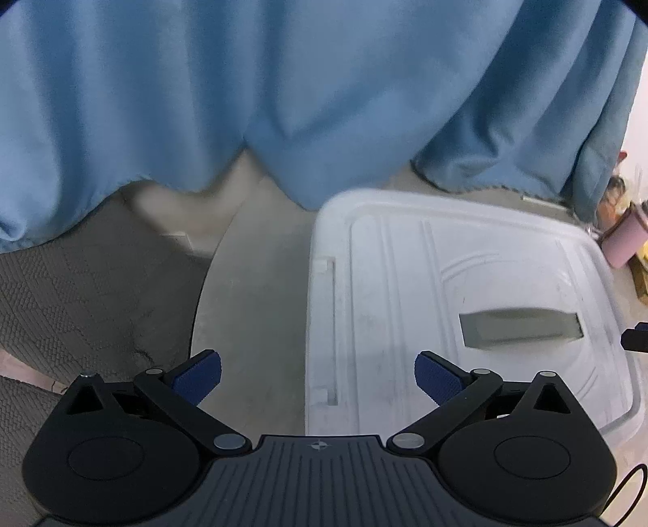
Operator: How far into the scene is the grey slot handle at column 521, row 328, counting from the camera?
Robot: It's roughly 19.2 centimetres from the lens.
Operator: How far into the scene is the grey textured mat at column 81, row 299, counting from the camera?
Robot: It's roughly 44.8 centimetres from the lens.
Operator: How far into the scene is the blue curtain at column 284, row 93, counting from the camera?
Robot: It's roughly 39.7 centimetres from the lens.
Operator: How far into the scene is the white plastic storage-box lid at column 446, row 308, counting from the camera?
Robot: It's roughly 19.4 centimetres from the lens.
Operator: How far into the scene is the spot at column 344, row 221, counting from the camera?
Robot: It's roughly 22.8 centimetres from the lens.
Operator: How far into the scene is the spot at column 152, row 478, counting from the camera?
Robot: It's roughly 4.3 centimetres from the lens.
